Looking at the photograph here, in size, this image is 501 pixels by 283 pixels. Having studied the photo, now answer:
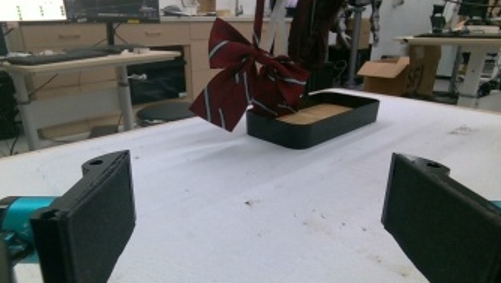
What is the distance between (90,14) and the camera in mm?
1681

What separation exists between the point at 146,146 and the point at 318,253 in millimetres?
256

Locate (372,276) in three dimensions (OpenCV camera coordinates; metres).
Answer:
(0.071, 0.079, 0.191)

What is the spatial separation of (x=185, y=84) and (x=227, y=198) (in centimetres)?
280.9

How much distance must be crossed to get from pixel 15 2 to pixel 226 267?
169.3cm

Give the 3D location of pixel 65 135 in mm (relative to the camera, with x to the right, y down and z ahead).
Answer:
(-1386, -46, 2335)

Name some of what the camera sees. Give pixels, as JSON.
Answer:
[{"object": "bow tie", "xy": [248, 80]}]

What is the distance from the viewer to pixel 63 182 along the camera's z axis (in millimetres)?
294

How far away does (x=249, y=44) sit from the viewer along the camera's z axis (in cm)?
37.1

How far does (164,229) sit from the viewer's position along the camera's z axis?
0.227 meters

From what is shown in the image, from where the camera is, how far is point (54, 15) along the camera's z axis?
151.9 centimetres

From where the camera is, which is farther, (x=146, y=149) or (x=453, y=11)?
(x=453, y=11)

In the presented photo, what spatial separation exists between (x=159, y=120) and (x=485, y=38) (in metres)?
1.740

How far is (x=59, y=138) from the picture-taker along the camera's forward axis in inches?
90.37

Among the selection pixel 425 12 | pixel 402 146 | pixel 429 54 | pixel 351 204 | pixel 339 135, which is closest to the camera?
pixel 351 204

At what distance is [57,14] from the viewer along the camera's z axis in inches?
60.10

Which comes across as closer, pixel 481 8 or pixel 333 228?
pixel 333 228

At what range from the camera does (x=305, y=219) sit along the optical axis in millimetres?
245
